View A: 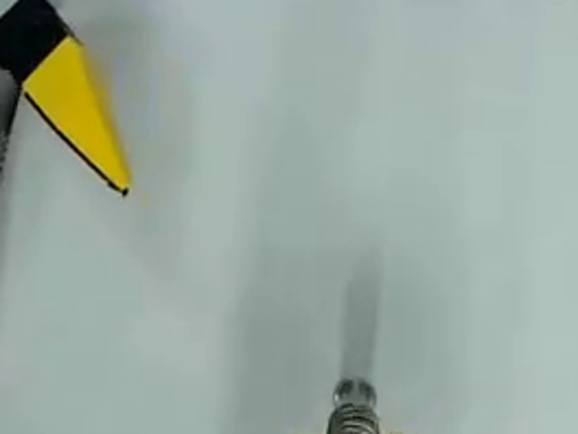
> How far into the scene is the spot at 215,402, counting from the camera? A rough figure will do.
18 cm
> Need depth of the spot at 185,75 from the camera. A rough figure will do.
21 cm
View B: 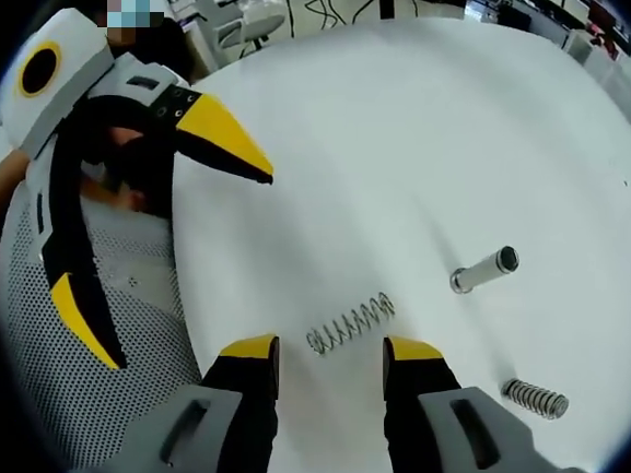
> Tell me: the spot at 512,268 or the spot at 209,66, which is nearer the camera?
the spot at 512,268
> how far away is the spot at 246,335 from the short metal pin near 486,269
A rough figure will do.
14 cm
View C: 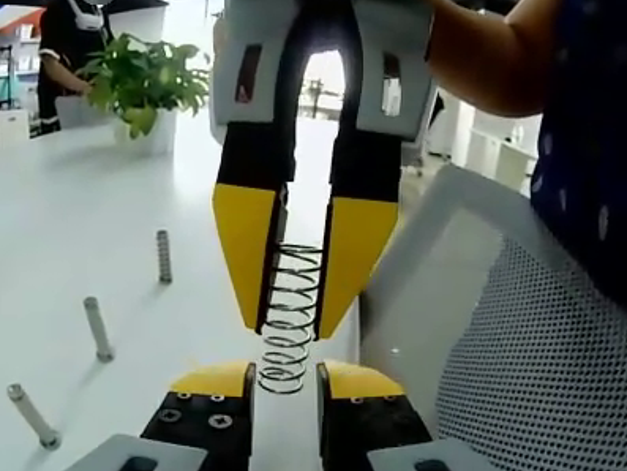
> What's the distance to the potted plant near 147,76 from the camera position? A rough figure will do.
64 cm
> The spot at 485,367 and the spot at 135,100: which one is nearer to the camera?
the spot at 485,367
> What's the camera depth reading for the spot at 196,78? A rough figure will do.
74 cm
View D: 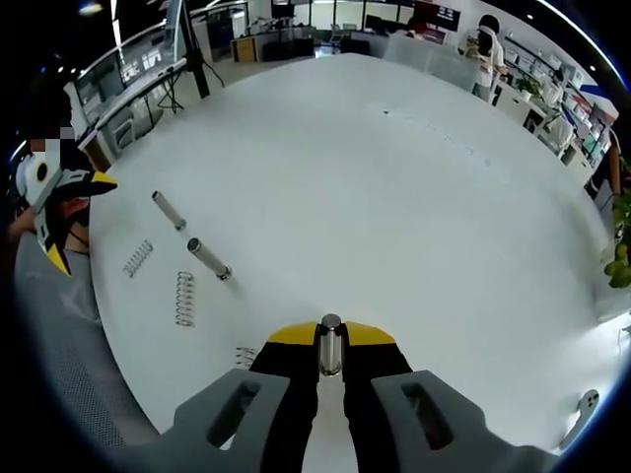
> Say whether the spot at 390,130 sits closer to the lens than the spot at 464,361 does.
no
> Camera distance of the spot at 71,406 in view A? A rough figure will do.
19 cm
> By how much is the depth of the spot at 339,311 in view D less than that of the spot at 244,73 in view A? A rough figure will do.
4 cm
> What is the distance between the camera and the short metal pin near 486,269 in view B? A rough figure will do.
8 cm
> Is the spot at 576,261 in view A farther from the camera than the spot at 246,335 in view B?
yes
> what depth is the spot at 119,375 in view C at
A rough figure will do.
21 cm
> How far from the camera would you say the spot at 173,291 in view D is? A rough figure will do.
17 cm
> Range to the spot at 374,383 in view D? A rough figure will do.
5 cm
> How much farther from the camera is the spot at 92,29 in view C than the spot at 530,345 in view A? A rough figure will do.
84 cm
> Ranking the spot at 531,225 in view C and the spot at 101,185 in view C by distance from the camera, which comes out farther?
the spot at 101,185 in view C
